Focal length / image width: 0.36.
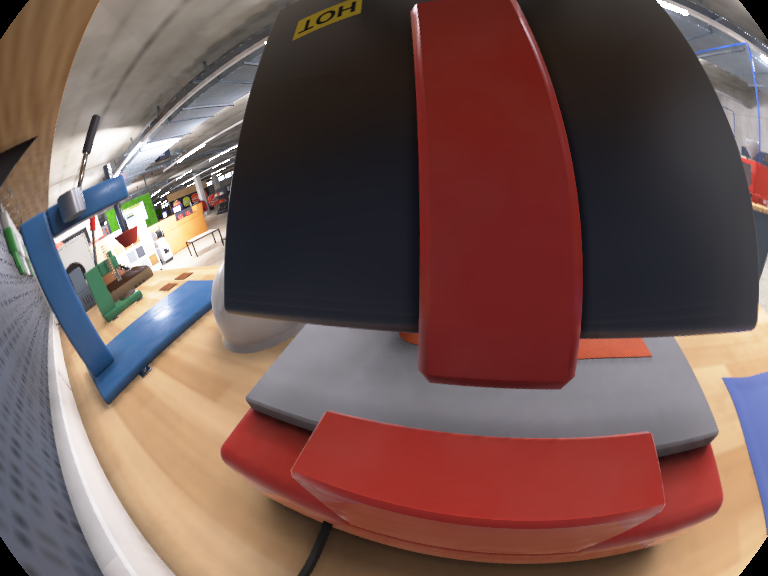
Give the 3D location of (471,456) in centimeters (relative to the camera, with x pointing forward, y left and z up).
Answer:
(6.8, -2.6, -5.0)

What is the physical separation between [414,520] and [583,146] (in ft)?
0.502

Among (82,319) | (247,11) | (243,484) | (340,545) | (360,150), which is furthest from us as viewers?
(247,11)

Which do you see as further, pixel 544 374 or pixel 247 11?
pixel 247 11

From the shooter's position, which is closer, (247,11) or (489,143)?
(489,143)

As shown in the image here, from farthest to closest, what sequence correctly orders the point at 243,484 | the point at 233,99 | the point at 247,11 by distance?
the point at 233,99
the point at 247,11
the point at 243,484

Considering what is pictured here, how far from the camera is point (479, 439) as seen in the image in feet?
0.237

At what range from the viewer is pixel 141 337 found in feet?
1.494

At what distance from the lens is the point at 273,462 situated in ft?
0.475

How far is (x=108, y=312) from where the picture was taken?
0.639m

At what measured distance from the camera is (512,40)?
0.077m

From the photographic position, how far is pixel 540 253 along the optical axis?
0.080 m

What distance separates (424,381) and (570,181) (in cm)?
14.3

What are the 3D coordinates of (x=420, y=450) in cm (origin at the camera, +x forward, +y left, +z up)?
(7.3, -1.1, -4.9)

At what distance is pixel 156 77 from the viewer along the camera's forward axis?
1.949 metres

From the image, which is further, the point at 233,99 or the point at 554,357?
the point at 233,99

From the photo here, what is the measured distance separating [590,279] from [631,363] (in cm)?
11.6

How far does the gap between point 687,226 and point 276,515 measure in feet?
1.127

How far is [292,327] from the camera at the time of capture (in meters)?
0.414

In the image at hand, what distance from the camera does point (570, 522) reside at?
41 millimetres

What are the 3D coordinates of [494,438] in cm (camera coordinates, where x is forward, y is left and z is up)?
(7.2, -3.4, -4.6)

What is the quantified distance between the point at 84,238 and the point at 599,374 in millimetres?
2388

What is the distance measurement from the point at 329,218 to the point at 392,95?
7.4 centimetres
